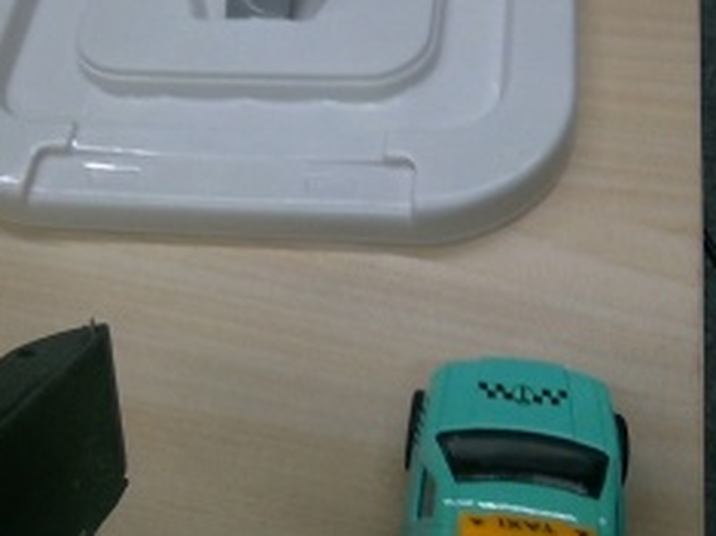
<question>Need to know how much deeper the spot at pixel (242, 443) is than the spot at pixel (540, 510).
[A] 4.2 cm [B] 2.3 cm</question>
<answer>A</answer>
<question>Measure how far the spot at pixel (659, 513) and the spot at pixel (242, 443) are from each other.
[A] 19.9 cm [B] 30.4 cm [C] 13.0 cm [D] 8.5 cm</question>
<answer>D</answer>
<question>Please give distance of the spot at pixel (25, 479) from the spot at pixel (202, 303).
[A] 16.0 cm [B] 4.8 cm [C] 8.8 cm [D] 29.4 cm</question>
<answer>C</answer>
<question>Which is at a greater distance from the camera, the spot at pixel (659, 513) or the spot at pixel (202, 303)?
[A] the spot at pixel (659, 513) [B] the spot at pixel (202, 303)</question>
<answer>B</answer>
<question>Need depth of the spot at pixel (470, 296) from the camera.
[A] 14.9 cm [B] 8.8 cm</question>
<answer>A</answer>
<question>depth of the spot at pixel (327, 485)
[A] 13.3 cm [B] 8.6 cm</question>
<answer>A</answer>
